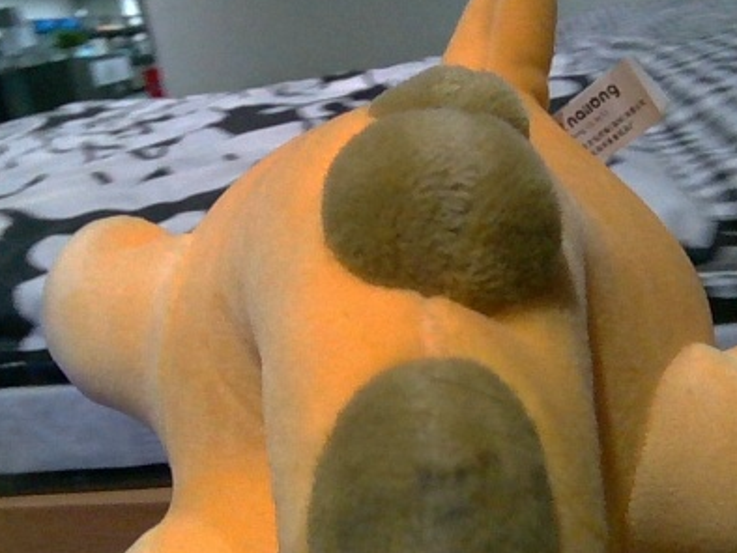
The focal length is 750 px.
range to the orange plush animal @ [356, 370]: 0.068 meters
viewer distance to point [666, 520]: 0.126 meters
depth to point [571, 443]: 0.068 meters
